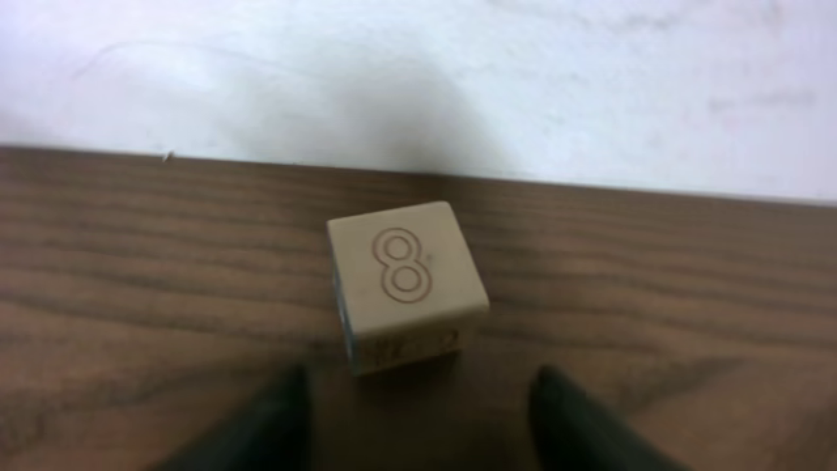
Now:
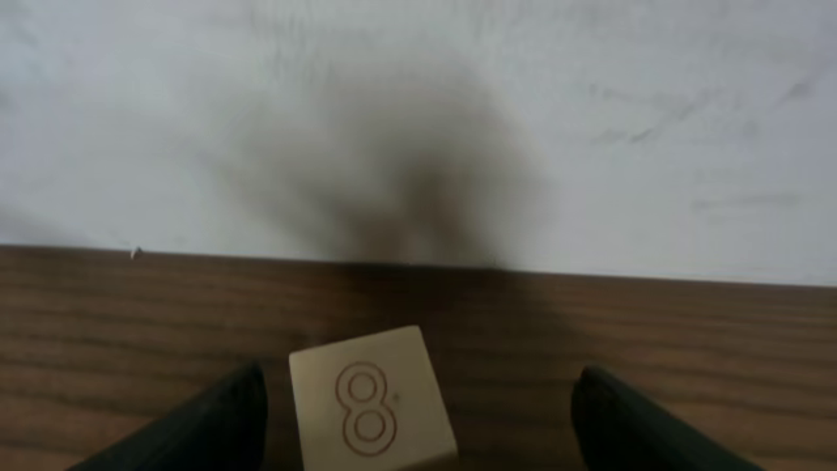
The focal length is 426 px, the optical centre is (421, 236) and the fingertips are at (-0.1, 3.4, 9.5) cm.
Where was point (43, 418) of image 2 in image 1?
[96, 292]
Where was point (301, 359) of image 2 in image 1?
[339, 224]
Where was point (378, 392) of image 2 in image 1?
[413, 253]
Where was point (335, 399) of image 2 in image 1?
[373, 257]
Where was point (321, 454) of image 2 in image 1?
[362, 300]
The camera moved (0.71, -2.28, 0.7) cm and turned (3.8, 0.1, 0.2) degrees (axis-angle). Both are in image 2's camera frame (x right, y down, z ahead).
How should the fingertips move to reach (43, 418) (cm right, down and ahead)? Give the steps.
Same point in image 1: (96, 292)
Lens distortion: small
Without the rotation = (96, 292) rotated by (-3.8, -0.1, -0.2) degrees = (91, 322)
Shift in y = 322 - 418 = -96 px
Pixels from centre = 322 - 236 = 86 px
Depth = (focal length · move down - pixels from centre · move ahead) / shift = (426 · (-2.28) - 86 · 0.7) / (-96) = (-971.28 - 60.2) / (-96) = -1031.48 / (-96) = 10.7 cm
Right of the camera = (x - centre x) · depth / focal length = (43 - 421) · 10.7 / 426 = -9.5 cm
Down from the camera = (y - centre y) · depth / focal length = (418 - 236) · 10.7 / 426 = 4.6 cm
Offset = (right, down, depth) - fingertips = (-9.5, 4.6, 10.7) - (-0.1, 3.4, 9.5) = (-9.4, 1.2, 1.2) cm
Would the fingertips close on that exact spot? no
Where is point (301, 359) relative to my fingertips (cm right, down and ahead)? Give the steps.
Same point in image 1: (339, 224)
Lens distortion: small
Without the rotation = (339, 224) rotated by (-3.8, -0.1, -0.2) degrees = (338, 253)
Shift in y = 253 - 359 = -106 px
Pixels from centre = 253 - 236 = 17 px
Depth = (focal length · move down - pixels from centre · move ahead) / shift = (426 · (-2.28) - 17 · 0.7) / (-106) = (-971.28 - 11.9) / (-106) = -983.18 / (-106) = 9.3 cm
Right of the camera = (x - centre x) · depth / focal length = (301 - 421) · 9.3 / 426 = -2.6 cm
Down from the camera = (y - centre y) · depth / focal length = (359 - 236) · 9.3 / 426 = 2.7 cm
Offset = (right, down, depth) - fingertips = (-2.6, 2.7, 9.3) - (-0.1, 3.4, 9.5) = (-2.5, -0.7, -0.2) cm
Would the fingertips close on that exact spot? maybe
